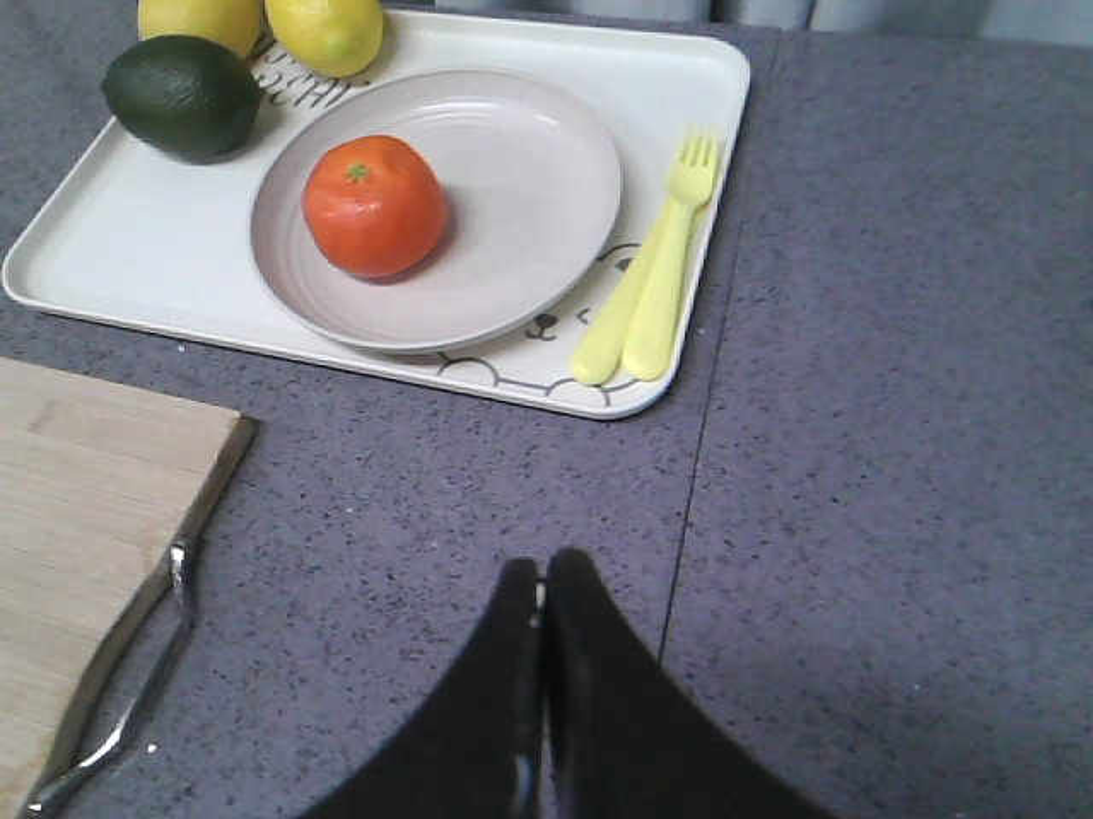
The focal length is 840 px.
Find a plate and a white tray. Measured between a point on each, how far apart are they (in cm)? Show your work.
Plate: pixel (525, 162), depth ≈ 48.7 cm
White tray: pixel (139, 246), depth ≈ 48.3 cm
Gap in the image plane ≈ 22.5 cm
Depth gap = 48.7 - 48.3 = 0.4 cm
Distance = sqrt(gap in the image plane^2 + depth gap^2) = sqrt(22.5^2 + 0.4^2) = 22.5 cm
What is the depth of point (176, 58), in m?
0.469
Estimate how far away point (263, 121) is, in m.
0.530
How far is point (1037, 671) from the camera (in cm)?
32.0
